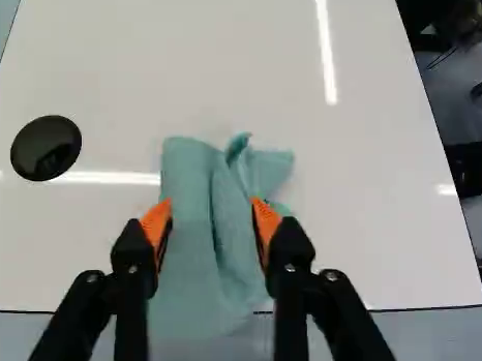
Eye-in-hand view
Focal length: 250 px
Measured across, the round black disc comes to 0.090 meters.
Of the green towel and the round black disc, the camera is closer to the green towel.
